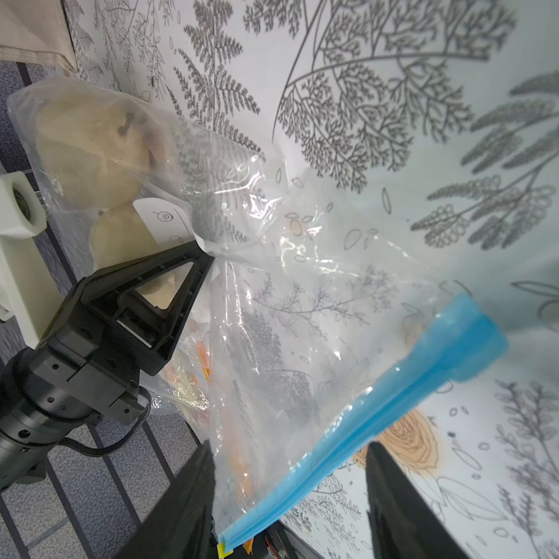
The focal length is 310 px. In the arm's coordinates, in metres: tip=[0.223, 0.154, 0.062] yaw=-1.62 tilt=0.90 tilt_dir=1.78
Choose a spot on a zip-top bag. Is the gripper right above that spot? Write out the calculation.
Zip-top bag: at (293, 315)
Going straight down, the gripper lands at: (396, 362)
Error right in the image ≈ -0.060 m
Error up in the image ≈ -0.020 m, ignoring height (the point only appears above the landing spot because of the viewpoint)
Image right, in the arm's axes = (cos(yaw), sin(yaw)) = (cos(-1.62), sin(-1.62)) = (-0.049, -0.999)
Image up, in the arm's axes = (-sin(yaw), cos(yaw)) = (0.999, -0.049)
Move = error right × image right + error up × image up = -0.060 × (-0.049, -0.999) + (-0.020) × (0.999, -0.049) = (-0.017, 0.061) m
New position = tip + move = (0.223, 0.154) + (-0.017, 0.061) = (0.206, 0.215) m
Length of the move = √((-0.017)² + 0.061²) = 0.063 m
Lined up (within 0.02 m)? 0.063 ≥ 0.02, so no
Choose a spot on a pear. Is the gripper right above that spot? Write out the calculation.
Pear: at (84, 139)
Going straight down, the gripper lands at: (396, 362)
Error right in the image ≈ -0.218 m
Error up in the image ≈ 0.039 m
Image right, in the arm's axes = (cos(yaw), sin(yaw)) = (cos(-1.62), sin(-1.62)) = (-0.049, -0.999)
Image up, in the arm's axes = (-sin(yaw), cos(yaw)) = (0.999, -0.049)
Move = error right × image right + error up × image up = -0.218 × (-0.049, -0.999) + 0.039 × (0.999, -0.049) = (0.050, 0.216) m
New position = tip + move = (0.223, 0.154) + (0.050, 0.216) = (0.273, 0.370) m
Length of the move = √(0.050² + 0.216²) = 0.222 m
Lined up (within 0.02 m)? 0.222 ≥ 0.02, so no
